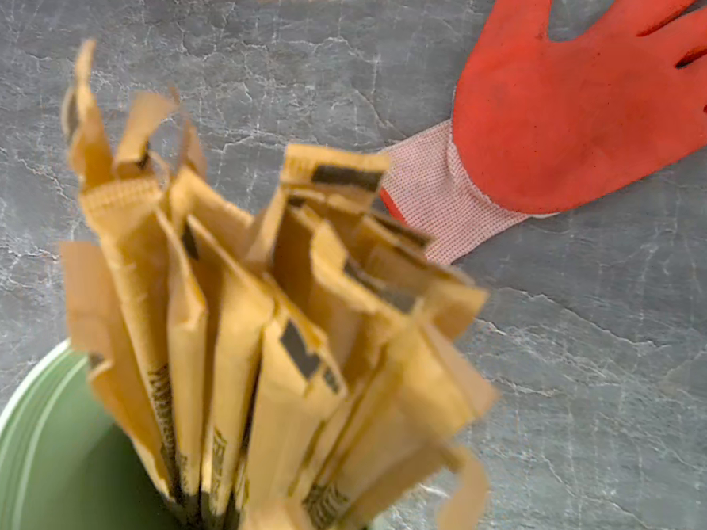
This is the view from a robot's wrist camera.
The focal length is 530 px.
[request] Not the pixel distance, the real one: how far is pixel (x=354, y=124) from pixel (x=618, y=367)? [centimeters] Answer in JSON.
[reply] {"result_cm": 17}
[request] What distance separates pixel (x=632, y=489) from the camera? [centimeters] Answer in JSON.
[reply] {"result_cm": 27}
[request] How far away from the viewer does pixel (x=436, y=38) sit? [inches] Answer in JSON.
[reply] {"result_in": 12}
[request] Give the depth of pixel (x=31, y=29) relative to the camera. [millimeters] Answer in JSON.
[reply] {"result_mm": 327}
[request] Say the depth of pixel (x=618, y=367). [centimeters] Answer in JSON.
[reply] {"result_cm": 28}
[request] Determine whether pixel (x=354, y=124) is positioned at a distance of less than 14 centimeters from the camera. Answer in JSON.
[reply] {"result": false}
